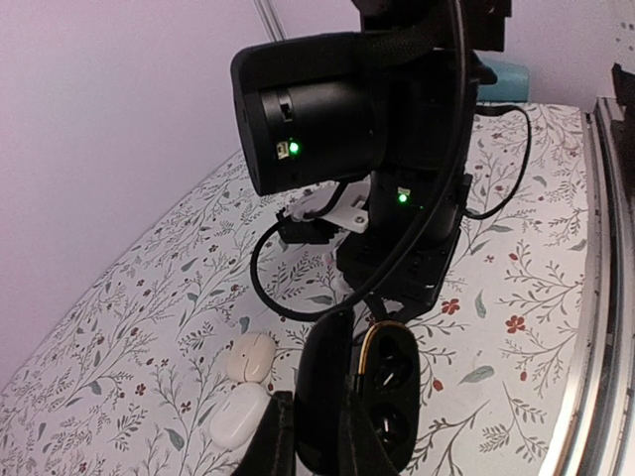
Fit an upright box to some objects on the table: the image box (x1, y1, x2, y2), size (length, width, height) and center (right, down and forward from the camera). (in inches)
white computer mouse: [226, 333, 276, 383], [1.9, 1.4, 0.9], [-2.3, 4.6, 11.9] in

